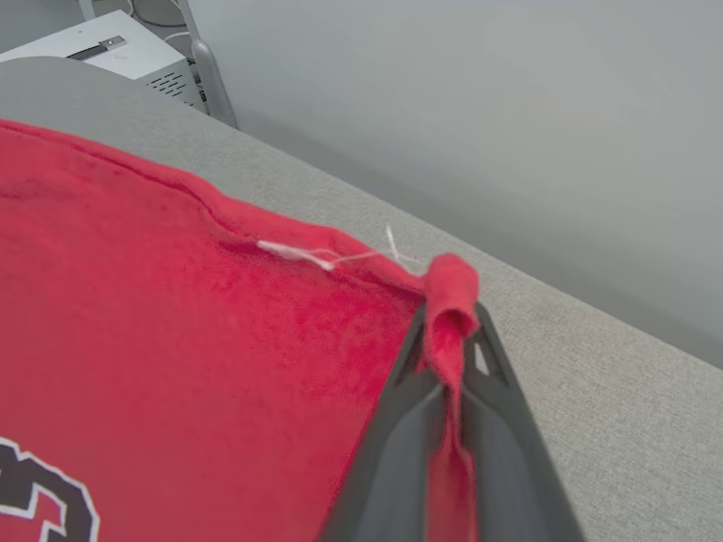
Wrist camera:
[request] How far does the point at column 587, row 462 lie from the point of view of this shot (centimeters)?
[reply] approximately 28.0 centimeters
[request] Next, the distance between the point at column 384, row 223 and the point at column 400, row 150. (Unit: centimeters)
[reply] approximately 26.0 centimeters
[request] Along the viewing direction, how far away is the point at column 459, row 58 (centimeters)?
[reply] approximately 48.0 centimeters
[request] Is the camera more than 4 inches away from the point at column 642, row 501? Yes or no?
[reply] yes
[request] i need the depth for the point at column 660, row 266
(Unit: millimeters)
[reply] approximately 473 millimeters
